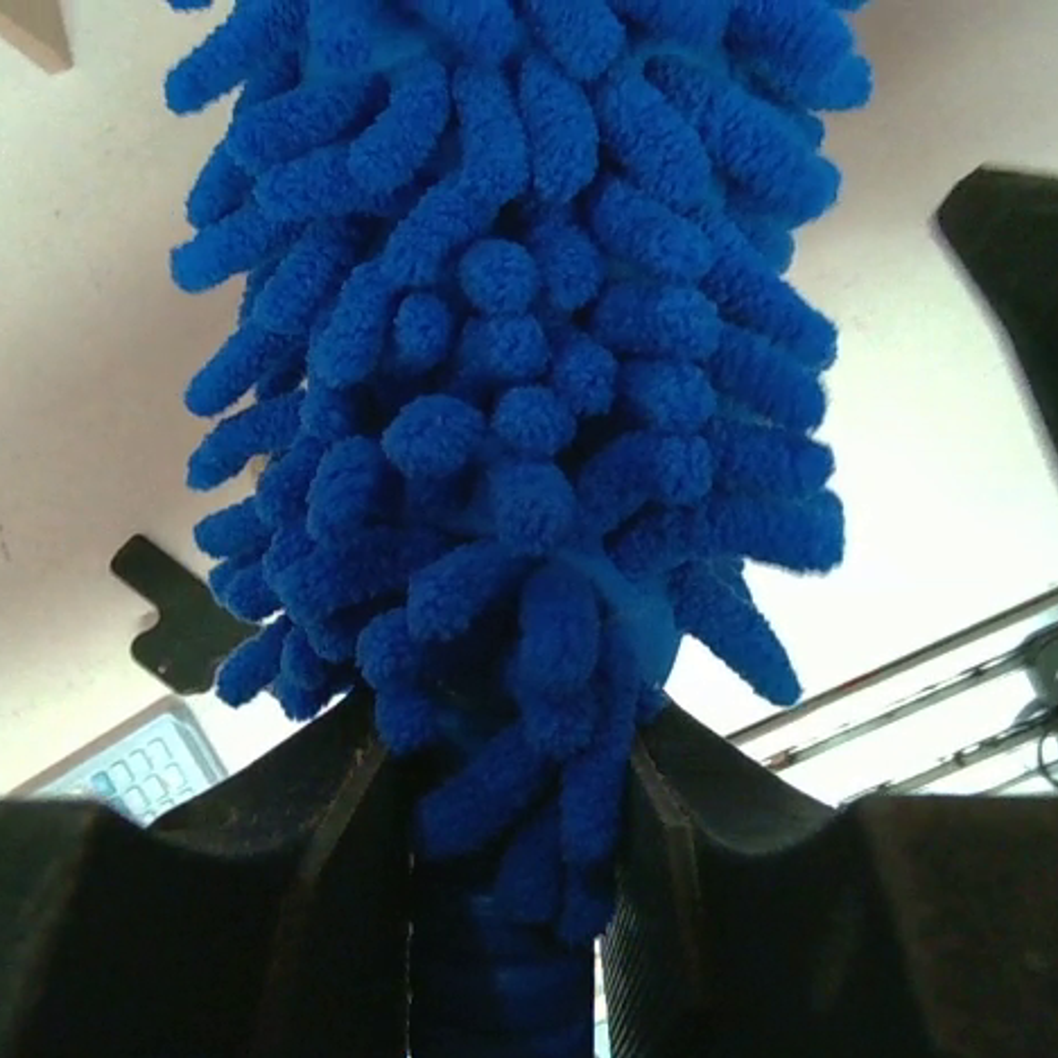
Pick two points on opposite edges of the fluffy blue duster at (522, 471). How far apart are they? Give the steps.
True span ≈ 8.9 cm
Opposite edges: (191, 471), (828, 471)
Apparent span = 828 - 191 = 637 px
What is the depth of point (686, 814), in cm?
7.5
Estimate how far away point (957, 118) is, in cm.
35.7
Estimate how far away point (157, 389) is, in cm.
39.9
